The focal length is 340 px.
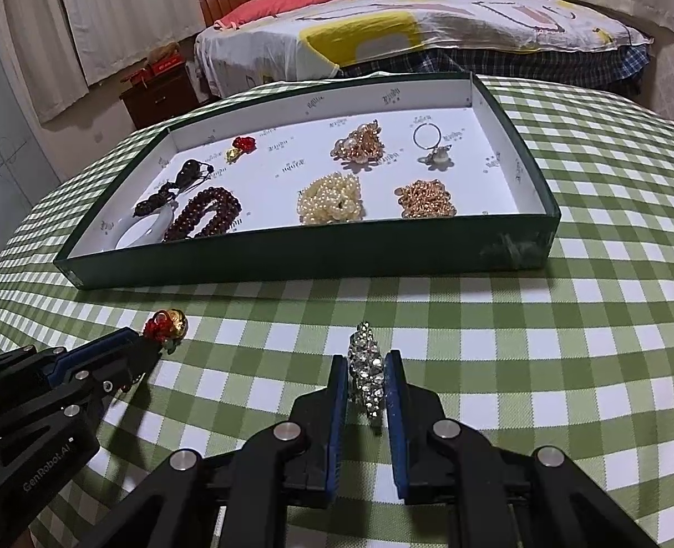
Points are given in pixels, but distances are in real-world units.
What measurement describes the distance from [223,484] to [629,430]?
5.46 inches

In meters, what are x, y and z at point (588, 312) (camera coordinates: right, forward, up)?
(0.113, 0.122, -0.017)

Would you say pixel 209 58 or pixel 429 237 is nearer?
pixel 429 237

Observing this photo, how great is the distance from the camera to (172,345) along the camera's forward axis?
16.2 centimetres

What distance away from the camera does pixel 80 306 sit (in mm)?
209

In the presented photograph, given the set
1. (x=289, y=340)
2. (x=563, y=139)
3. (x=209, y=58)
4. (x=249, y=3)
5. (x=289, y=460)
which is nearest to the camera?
(x=289, y=460)

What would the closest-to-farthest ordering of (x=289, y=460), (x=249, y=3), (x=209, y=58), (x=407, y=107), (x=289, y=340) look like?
(x=289, y=460) → (x=289, y=340) → (x=407, y=107) → (x=209, y=58) → (x=249, y=3)

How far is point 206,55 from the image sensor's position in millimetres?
1506

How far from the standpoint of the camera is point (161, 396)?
0.144 m

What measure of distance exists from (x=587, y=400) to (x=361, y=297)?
110 millimetres

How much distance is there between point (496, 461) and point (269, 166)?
25.5 centimetres

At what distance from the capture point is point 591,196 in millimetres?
169

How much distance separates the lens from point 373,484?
10.2 cm

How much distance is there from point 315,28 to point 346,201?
460 millimetres

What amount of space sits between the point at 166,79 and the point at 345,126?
2054mm

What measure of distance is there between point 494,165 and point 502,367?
5.70 inches

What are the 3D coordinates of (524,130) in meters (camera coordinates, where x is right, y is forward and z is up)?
(0.153, 0.234, 0.121)

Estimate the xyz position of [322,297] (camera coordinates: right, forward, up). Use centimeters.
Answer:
(-0.7, 16.2, -1.1)

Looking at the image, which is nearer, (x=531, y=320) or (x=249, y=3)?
(x=531, y=320)

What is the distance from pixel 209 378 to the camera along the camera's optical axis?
146 mm

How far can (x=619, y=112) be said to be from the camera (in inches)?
9.78

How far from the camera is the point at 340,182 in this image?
0.193m
